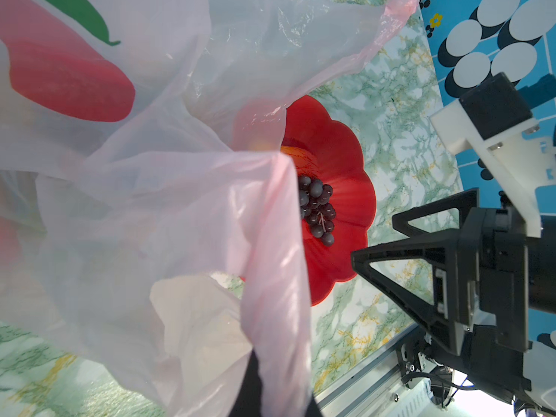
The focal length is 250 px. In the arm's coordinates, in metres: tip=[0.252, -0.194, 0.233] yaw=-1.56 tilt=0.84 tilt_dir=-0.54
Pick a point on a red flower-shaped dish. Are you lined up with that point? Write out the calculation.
Red flower-shaped dish: at (321, 144)
Where the gripper would land if lowered vertically: (168, 274)
Error right in the image ≈ 0.202 m
Error up in the image ≈ 0.172 m
Image right, in the arm's axes = (cos(yaw), sin(yaw)) = (cos(-1.56), sin(-1.56)) = (0.011, -1.000)
Image up, in the arm's axes = (-sin(yaw), cos(yaw)) = (1.000, 0.011)
Move = error right × image right + error up × image up = 0.202 × (0.011, -1.000) + 0.172 × (1.000, 0.011) = (0.174, -0.200) m
Goal = tip + move = (0.252, -0.194) + (0.174, -0.200) = (0.426, -0.394) m
Length of the move = √(0.174² + (-0.200)²) = 0.265 m
Lined up (within 0.02 m)? 0.265 ≥ 0.02, so no
